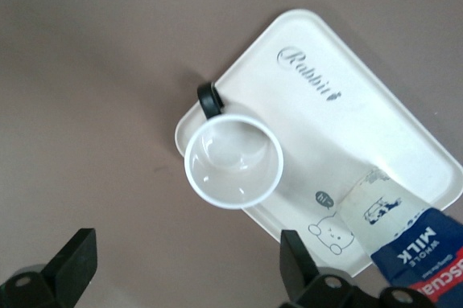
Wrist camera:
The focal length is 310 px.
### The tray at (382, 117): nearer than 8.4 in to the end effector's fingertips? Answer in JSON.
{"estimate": false}

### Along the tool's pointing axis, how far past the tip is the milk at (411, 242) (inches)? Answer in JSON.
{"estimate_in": 3.8}

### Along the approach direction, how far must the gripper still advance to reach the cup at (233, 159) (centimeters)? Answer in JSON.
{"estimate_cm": 22.8}

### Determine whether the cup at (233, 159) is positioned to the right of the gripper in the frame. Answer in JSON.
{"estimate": true}

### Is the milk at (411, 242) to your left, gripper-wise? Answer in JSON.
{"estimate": false}

